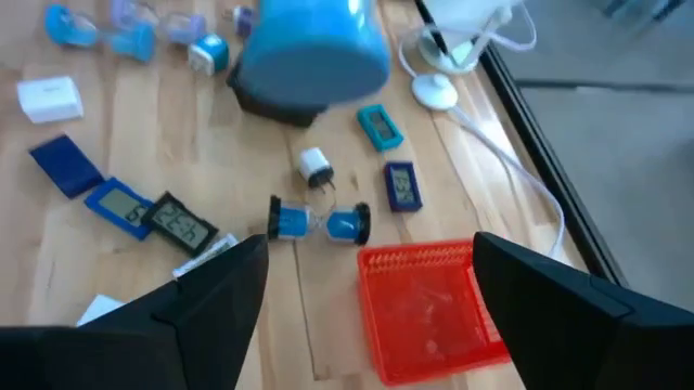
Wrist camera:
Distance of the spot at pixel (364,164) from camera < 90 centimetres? yes
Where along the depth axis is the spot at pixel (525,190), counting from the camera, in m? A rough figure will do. 0.48 metres
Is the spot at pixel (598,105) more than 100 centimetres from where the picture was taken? yes
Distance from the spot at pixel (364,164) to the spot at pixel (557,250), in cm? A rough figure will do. 27 centimetres
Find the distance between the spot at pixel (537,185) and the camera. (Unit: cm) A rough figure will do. 48 centimetres
